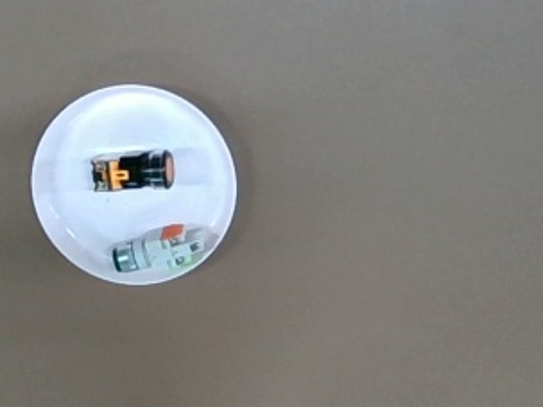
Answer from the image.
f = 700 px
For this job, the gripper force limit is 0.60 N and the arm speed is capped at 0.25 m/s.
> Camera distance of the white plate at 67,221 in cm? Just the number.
63.0
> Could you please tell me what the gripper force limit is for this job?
0.60 N
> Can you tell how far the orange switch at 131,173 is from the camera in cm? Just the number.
61.0
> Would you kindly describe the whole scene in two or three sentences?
A round white plate sits on a plain brownish-grey surface, towards the left of the view. On it lie two small push-button-like parts, one mostly black with orange sections and the other pale with an orange-red piece and a dark end. The rest of the surface is bare.
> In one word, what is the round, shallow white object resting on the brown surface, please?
Plate
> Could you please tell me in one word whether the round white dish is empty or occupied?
Occupied
